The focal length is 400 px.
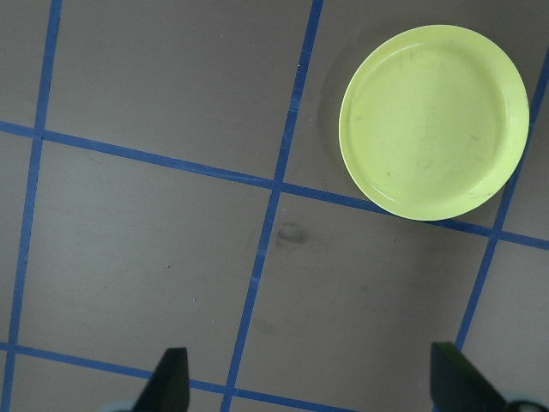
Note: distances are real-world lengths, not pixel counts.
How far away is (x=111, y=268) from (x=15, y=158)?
0.147 metres

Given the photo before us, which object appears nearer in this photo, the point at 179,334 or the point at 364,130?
the point at 364,130

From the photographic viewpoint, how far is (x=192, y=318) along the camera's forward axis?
1.423 ft

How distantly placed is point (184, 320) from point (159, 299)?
36 millimetres

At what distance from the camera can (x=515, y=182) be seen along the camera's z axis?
412mm

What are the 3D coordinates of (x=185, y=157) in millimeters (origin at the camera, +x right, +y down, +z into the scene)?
(-94, -49, 402)

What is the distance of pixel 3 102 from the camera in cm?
39.0

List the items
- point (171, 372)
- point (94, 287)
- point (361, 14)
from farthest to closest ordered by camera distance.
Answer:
point (94, 287)
point (361, 14)
point (171, 372)

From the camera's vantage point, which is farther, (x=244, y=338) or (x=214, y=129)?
(x=244, y=338)

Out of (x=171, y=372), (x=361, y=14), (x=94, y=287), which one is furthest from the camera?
(x=94, y=287)

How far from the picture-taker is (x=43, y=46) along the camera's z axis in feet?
1.251

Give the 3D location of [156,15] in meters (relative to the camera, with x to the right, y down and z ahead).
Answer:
(-0.116, -0.182, 0.378)

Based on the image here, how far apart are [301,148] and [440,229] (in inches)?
6.73

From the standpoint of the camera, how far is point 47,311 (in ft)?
1.411

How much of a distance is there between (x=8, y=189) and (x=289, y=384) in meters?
0.366

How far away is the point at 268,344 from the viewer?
44.1 centimetres

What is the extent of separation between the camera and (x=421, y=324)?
0.439 m

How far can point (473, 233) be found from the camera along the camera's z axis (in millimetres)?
421

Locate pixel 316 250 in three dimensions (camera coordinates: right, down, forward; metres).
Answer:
(0.041, 0.048, 0.422)

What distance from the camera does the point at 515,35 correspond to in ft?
1.265

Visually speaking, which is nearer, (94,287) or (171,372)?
(171,372)

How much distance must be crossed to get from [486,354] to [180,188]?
0.386 meters

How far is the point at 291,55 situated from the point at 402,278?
0.260m
